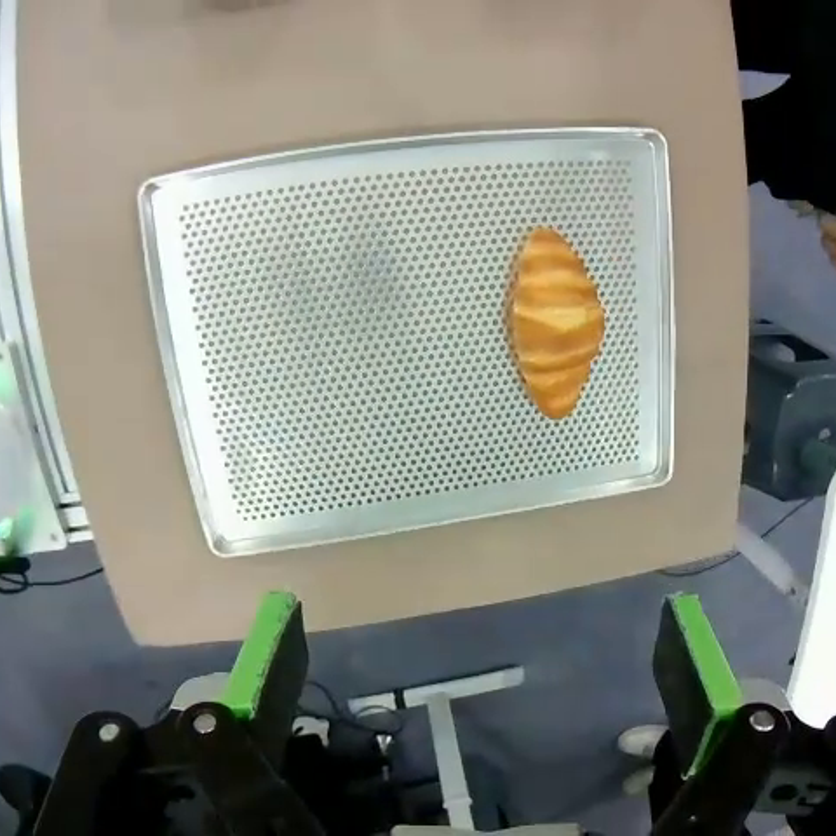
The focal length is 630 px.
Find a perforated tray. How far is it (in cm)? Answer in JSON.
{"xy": [330, 283], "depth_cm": 45.1}
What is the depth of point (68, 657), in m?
1.466
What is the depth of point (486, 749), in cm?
181.8
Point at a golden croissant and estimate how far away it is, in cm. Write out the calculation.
Pixel: (554, 296)
Endpoints: (556, 232), (556, 418)
Size in pixels = 418 - 232 = 186 px
Physical size: about 14.2 cm
Depth = focal length * physical size / size in pixels = 630 * 14.2 / 186 = 48.1 cm
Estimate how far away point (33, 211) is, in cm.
38.5
